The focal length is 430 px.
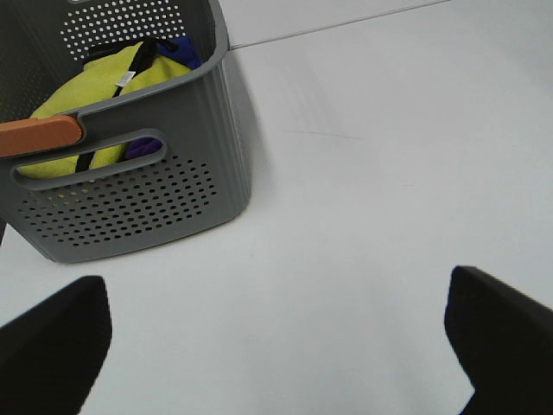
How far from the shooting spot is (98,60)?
0.524 meters

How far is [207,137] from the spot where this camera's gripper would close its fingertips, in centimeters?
23.9

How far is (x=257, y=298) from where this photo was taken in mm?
387

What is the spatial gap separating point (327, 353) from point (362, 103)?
320 mm

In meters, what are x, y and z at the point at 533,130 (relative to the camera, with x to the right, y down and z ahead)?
(0.289, -0.064, 0.481)

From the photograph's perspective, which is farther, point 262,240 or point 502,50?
point 502,50

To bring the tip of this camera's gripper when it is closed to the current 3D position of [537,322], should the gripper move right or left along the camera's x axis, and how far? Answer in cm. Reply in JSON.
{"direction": "right", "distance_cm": 5.3}

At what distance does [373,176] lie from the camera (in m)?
0.464

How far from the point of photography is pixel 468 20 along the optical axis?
2.104 ft

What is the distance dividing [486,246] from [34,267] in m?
0.444

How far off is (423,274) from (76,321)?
335mm

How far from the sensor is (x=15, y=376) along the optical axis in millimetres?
80

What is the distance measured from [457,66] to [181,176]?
16.28 inches

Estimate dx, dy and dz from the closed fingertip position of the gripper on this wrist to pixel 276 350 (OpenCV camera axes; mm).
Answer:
(2, 103, 235)

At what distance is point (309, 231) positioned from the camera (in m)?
0.427

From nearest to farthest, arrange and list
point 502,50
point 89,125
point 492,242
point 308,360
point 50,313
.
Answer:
1. point 50,313
2. point 89,125
3. point 308,360
4. point 492,242
5. point 502,50

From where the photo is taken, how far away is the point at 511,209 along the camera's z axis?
41.6 cm

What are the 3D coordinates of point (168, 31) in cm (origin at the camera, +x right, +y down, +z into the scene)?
(-14.6, -21.7, 59.2)

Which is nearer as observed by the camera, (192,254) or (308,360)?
(308,360)

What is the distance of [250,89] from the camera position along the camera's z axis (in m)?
0.592

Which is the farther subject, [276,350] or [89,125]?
[276,350]

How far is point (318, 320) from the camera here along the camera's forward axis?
0.368m

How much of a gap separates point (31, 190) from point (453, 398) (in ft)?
1.168

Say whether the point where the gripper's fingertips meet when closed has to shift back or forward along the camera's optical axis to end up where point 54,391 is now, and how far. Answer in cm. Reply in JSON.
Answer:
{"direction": "back", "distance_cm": 2.8}

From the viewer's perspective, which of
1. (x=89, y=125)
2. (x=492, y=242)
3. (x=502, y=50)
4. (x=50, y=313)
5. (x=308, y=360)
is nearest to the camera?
(x=50, y=313)

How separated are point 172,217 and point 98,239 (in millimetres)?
72

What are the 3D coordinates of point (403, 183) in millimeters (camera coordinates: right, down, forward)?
(135, -5, 451)
